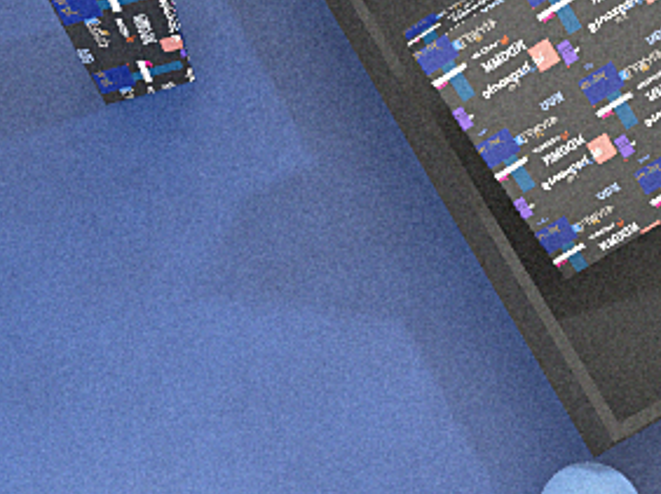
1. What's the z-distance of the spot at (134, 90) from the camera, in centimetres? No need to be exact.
The spot at (134, 90) sits about 84 cm away.
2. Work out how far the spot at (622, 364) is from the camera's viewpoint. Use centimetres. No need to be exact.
It's about 77 cm away.
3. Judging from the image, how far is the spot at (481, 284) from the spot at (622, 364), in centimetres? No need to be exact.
Just about 11 cm.
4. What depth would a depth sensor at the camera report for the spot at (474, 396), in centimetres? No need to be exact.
It's 77 cm away.
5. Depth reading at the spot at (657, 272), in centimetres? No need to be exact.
The spot at (657, 272) sits about 79 cm away.
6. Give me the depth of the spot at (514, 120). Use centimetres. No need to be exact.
Roughly 69 cm from the viewpoint.
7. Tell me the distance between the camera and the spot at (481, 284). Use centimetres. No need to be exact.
80 cm, roughly.
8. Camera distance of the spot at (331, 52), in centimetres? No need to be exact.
I'd estimate 86 cm.
